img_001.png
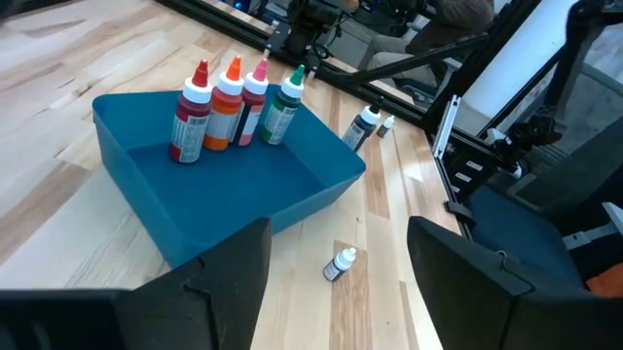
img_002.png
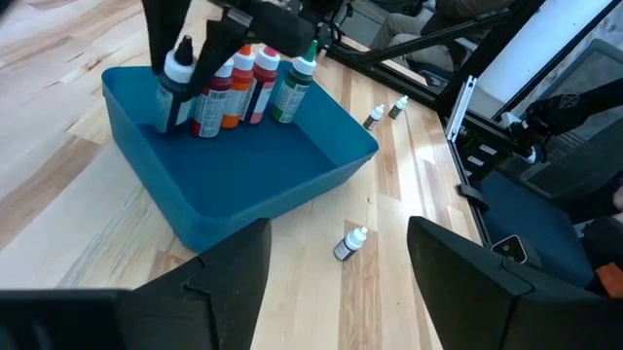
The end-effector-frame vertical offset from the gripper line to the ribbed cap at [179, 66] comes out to 54 mm up.
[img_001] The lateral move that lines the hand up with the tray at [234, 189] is 104 mm to the left.
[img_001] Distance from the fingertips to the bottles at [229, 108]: 291 mm.
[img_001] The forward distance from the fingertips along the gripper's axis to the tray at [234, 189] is 249 mm.
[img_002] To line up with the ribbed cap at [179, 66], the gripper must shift left.
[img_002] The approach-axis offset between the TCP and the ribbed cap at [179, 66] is 193 mm.
